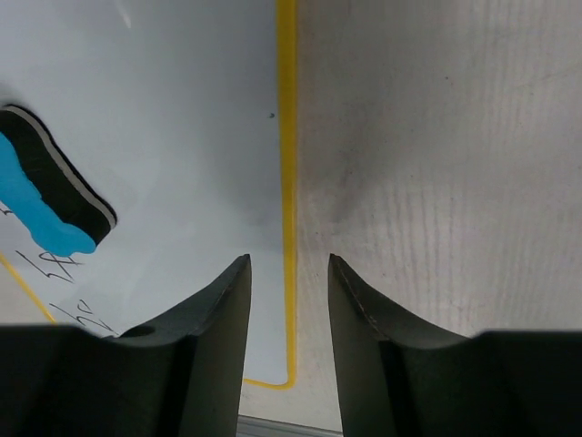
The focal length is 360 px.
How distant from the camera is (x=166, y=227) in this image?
0.185 metres

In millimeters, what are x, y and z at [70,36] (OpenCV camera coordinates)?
(-81, -68, 128)

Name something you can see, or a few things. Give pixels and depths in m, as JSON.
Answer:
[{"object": "whiteboard", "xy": [183, 109], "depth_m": 0.137}, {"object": "eraser", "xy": [41, 205], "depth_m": 0.163}]

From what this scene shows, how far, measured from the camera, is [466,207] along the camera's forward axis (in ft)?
0.447

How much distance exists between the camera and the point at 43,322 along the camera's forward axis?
31.2 cm

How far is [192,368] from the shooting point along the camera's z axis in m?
0.062

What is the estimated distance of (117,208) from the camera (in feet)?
0.606

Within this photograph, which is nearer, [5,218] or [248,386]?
[5,218]

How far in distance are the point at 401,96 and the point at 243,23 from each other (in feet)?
0.183

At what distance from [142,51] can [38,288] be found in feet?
0.756

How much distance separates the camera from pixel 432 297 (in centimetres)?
17.5

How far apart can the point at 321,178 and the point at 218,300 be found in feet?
0.227

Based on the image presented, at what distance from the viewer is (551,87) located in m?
0.104

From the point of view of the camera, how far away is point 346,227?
0.157 m

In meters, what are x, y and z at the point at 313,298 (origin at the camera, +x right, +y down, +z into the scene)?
(0.012, 0.041, 0.197)

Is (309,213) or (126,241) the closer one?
(309,213)

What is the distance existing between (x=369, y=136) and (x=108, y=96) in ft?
0.340

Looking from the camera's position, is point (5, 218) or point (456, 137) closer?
point (456, 137)
